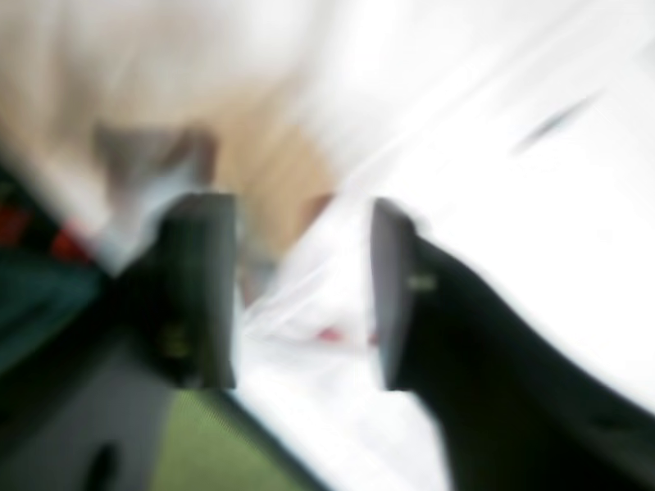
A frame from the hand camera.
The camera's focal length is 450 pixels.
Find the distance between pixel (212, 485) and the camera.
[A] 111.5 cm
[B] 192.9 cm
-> A
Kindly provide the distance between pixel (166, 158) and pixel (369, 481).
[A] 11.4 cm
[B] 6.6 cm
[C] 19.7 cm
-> C
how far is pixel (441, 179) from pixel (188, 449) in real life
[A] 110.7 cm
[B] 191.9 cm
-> A
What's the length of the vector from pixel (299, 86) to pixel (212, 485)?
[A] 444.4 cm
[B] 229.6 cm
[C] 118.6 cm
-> C
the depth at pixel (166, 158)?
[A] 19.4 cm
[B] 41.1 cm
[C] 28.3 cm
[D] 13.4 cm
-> A
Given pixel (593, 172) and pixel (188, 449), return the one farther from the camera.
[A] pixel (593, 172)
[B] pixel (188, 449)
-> B
